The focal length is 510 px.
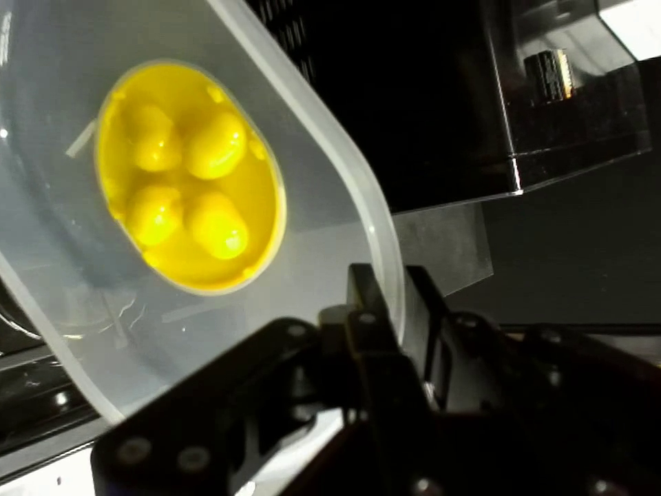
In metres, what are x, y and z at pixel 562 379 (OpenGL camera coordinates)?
(0.052, -0.030, -0.117)

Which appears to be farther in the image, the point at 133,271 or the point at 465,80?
the point at 465,80

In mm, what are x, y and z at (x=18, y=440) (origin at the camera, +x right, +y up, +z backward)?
(-208, -129, -327)

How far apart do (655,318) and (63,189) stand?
3.440 ft

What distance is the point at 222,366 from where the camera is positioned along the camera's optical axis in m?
0.105

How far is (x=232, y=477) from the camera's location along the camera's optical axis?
89mm

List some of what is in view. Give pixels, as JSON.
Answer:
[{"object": "yellow oval insert", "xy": [186, 176]}, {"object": "clear oval plastic container", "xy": [338, 144]}]

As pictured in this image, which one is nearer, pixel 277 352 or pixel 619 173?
pixel 277 352

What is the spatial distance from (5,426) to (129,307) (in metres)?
0.161

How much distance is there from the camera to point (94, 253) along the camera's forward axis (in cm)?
24.7

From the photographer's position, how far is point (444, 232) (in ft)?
3.227

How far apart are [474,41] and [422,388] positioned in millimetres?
391

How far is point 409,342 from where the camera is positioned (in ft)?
0.527

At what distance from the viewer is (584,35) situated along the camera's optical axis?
629mm

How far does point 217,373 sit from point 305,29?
47.0 cm

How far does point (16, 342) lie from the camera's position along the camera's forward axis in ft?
1.082

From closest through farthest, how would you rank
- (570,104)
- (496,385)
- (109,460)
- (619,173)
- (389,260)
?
(109,460), (496,385), (389,260), (570,104), (619,173)

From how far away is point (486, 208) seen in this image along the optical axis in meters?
1.106
